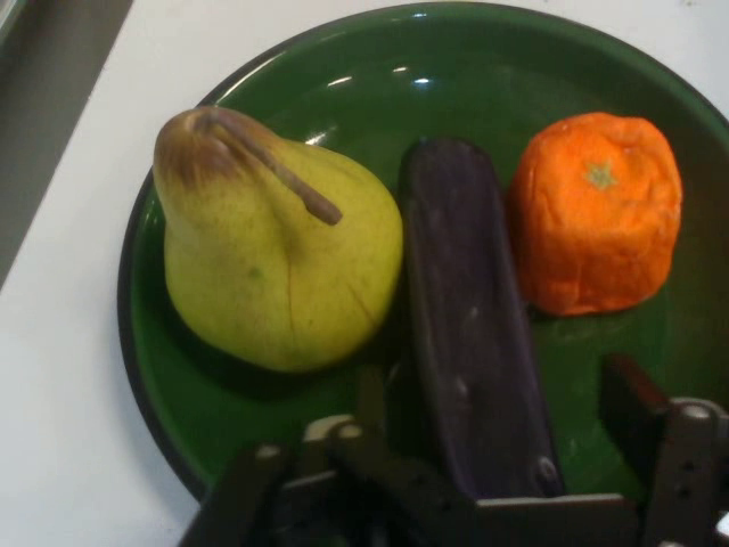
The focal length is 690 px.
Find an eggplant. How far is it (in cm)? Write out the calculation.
Pixel: (469, 324)
Edge pixels: (411, 335), (525, 310)
Apparent size = √((525 − 411)² + (335 − 310)²) = 117 px
True size ≈ 3.5 cm
Depth = focal length × true size / apparent size = 690 × 3.5 / 117 = 20.6 cm
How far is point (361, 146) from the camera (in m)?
0.286
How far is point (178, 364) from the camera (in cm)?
22.9
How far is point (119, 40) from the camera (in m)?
0.325
